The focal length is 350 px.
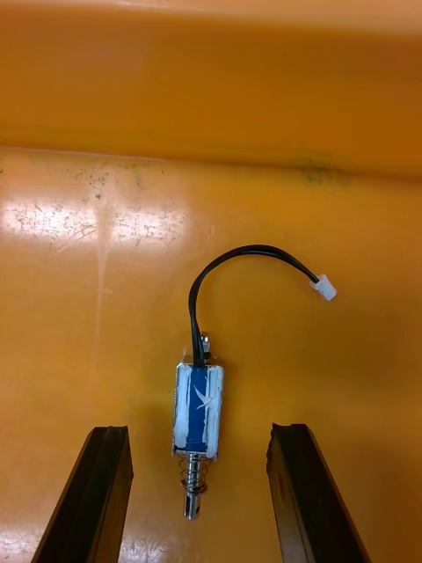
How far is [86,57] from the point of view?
2.88 inches

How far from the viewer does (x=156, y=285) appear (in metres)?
0.125

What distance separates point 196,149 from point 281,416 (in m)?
0.098

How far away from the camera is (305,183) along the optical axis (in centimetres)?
12.4

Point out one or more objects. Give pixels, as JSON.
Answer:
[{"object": "looped black cable", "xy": [255, 250]}]

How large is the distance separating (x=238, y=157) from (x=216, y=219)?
0.022 metres

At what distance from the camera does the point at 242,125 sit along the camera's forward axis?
9.6 cm

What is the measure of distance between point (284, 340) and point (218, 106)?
0.080 metres

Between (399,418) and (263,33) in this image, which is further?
(399,418)

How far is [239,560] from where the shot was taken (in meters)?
0.123

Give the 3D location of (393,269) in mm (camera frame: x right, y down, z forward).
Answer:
(69, -1, 123)

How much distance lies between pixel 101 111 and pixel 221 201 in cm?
5.0

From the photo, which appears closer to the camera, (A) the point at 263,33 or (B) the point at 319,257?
(A) the point at 263,33

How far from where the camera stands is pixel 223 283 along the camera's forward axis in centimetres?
12.5

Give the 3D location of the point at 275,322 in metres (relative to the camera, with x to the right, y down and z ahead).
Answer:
(0.026, 0.018, 0.124)

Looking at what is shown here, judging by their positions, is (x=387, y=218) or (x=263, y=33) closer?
(x=263, y=33)

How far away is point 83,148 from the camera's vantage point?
0.402 feet

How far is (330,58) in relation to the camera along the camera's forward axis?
0.220 ft
